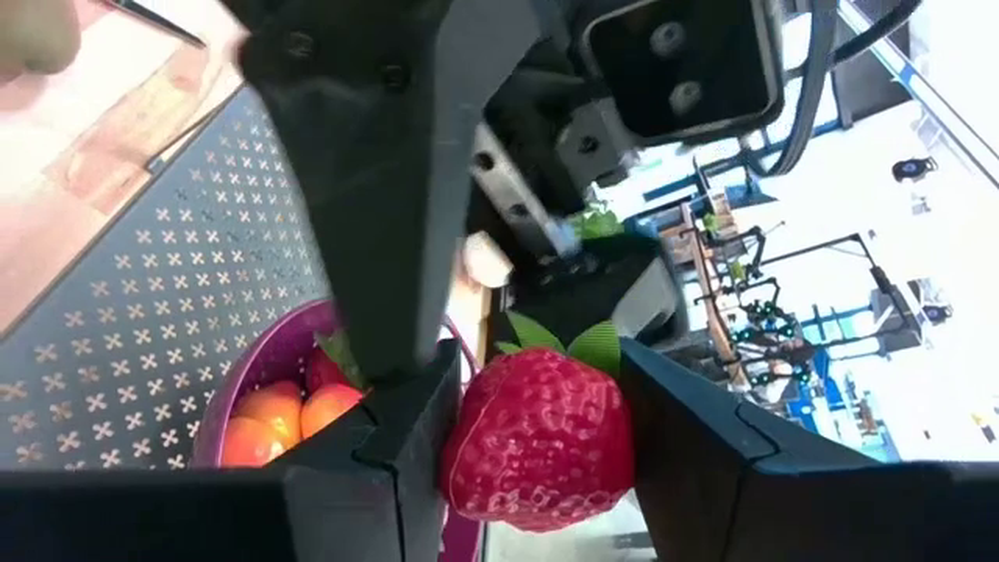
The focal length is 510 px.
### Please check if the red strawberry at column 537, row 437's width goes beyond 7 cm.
no

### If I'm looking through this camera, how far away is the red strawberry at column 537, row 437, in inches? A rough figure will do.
3 in, roughly.

